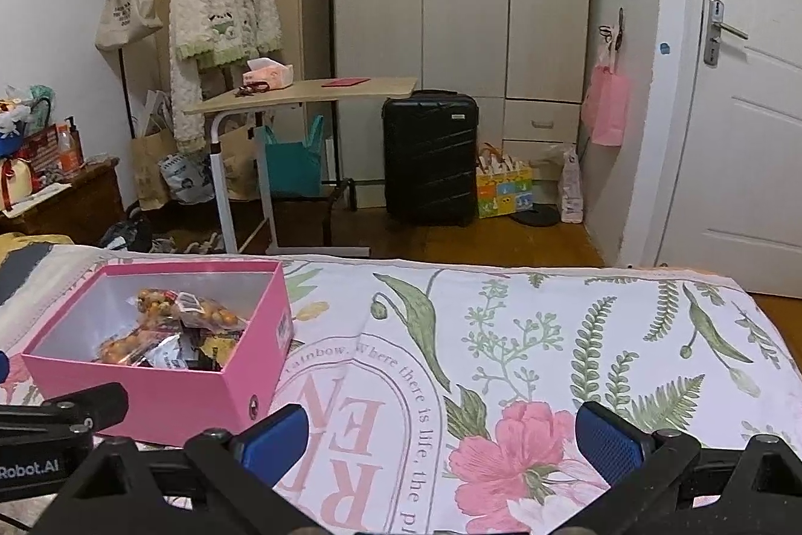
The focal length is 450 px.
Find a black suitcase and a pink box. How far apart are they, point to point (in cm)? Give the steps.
Black suitcase: at (432, 126), depth: about 157.9 cm
Pink box: at (170, 405), depth: about 35.6 cm
Difference across the image: about 79.7 cm
Depth difference = 157.9 - 35.6 = 122.3 cm
Straight-line distance = sqrt(difference across the image^2 + depth difference^2) = sqrt(79.7^2 + 122.3^2) = 146.0 cm
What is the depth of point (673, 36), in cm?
102.8
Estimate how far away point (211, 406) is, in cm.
35.7
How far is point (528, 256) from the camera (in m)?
1.67
